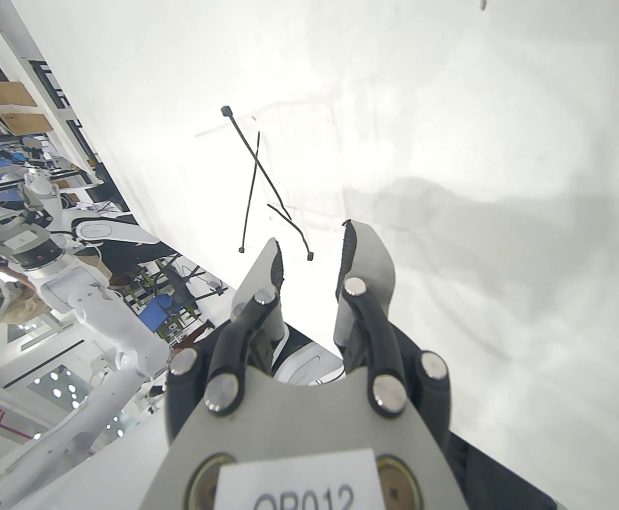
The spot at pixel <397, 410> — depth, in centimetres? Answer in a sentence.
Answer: The camera sees the spot at pixel <397, 410> at a depth of 5.2 cm.
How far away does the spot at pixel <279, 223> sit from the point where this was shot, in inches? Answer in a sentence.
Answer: From the lens, the spot at pixel <279, 223> is about 8.5 in away.
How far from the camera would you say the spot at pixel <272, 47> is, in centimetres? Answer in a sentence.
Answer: The distance from the camera to the spot at pixel <272, 47> is 13.4 cm.
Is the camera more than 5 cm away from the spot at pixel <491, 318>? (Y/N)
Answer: Y.
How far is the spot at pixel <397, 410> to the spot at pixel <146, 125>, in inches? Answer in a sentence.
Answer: The straight-line distance between the spot at pixel <397, 410> and the spot at pixel <146, 125> is 16.0 in.
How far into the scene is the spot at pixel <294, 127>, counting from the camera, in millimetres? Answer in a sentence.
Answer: The camera is separated from the spot at pixel <294, 127> by 152 mm.
